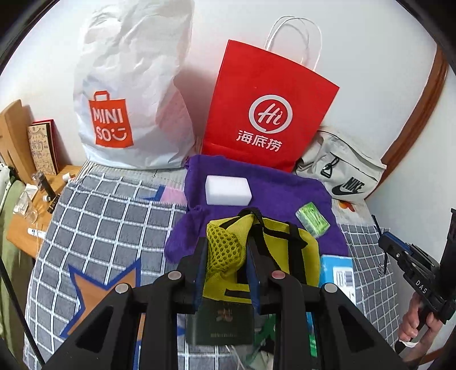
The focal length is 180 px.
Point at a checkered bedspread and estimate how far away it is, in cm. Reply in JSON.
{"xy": [103, 225], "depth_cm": 24.0}
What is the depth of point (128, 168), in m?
0.32
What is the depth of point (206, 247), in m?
0.10
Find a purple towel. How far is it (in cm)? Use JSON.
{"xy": [279, 193], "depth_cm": 39.3}
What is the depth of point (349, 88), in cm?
32.2
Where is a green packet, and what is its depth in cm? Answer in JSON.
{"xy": [314, 222], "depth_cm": 33.6}
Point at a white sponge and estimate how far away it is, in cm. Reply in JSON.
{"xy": [224, 190], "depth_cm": 31.0}
